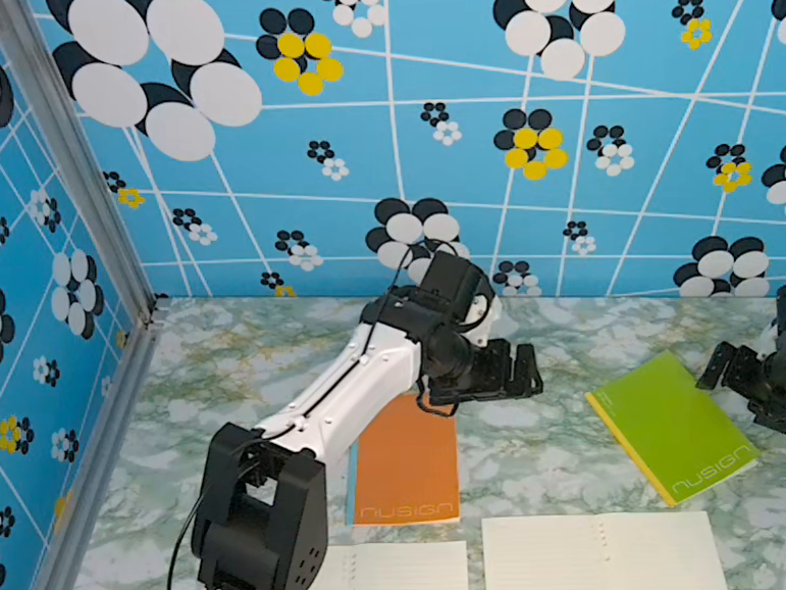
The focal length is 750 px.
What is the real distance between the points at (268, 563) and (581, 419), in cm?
61.6
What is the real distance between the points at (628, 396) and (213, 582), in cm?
69.1
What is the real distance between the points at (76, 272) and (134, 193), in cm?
14.1
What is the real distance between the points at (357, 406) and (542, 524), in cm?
43.9
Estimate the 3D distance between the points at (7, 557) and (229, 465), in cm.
53.7
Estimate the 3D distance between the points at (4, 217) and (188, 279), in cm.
35.1
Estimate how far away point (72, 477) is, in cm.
107.7
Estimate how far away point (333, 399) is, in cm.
62.1
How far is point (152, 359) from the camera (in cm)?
117.7
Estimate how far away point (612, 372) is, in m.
1.141
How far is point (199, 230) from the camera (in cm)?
116.1
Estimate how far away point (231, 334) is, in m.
1.196
